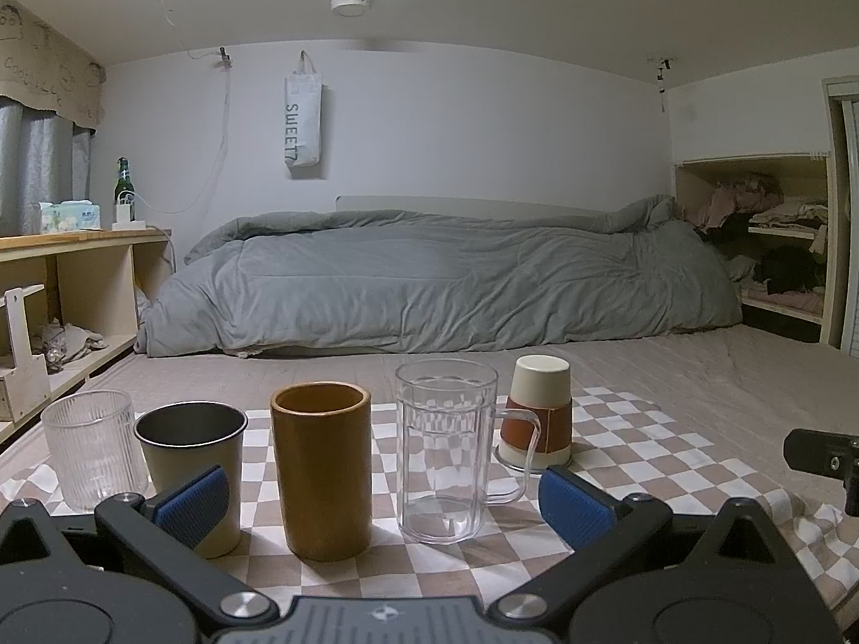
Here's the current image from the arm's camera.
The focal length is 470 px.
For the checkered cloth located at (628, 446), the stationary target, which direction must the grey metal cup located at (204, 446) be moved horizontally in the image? right
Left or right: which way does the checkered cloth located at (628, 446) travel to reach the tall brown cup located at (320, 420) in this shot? left
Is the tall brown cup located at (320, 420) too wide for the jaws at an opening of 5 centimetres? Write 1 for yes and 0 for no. 1
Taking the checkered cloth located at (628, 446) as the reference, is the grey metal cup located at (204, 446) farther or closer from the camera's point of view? closer
